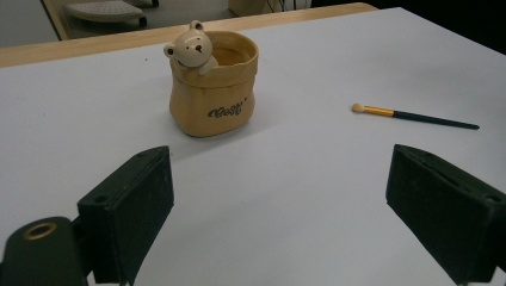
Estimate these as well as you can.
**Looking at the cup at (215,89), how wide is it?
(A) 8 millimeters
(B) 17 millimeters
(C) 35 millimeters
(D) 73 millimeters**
D

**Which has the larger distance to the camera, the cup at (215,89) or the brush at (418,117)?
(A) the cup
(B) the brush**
B

